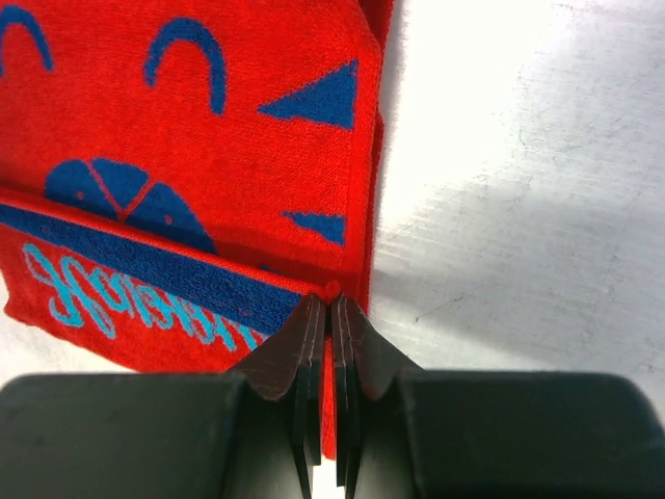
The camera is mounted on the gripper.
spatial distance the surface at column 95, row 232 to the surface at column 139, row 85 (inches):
3.3
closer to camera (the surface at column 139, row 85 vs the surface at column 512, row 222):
surface at column 512, row 222
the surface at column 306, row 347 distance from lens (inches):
3.6
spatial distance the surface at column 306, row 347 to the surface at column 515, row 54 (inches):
3.9
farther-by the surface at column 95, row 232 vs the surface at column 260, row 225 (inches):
1.6
